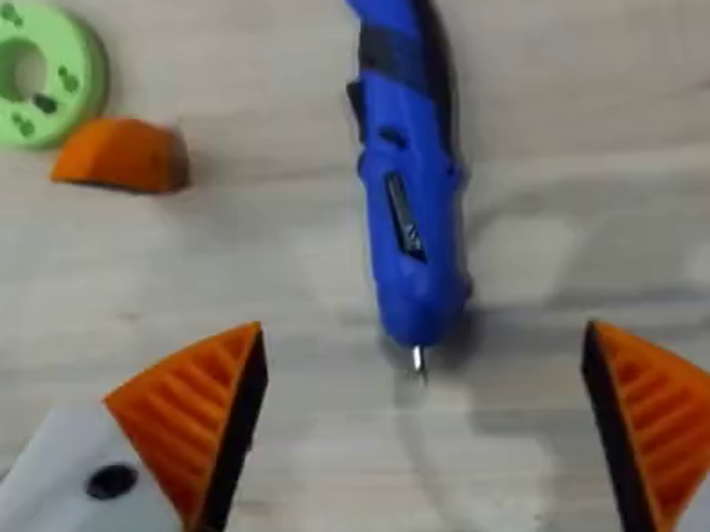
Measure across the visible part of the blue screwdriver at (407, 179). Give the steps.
Real size ≈ 5.1 cm
Edge pixels: (365, 184), (460, 174)
Apparent size = √((460 − 365)² + (184 − 174)²) = 96 px
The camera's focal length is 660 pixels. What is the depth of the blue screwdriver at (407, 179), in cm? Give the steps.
Depth = focal length × real size ÷ apparent size = 660 × 5.1 ÷ 96 = 35.1 cm
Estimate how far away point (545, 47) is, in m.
0.37
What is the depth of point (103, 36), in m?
0.40
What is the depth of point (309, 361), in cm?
40.0
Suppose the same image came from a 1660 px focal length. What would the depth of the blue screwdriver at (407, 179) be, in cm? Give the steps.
Depth = focal length × real size ÷ apparent size = 1660 × 5.1 ÷ 96 = 88.2 cm
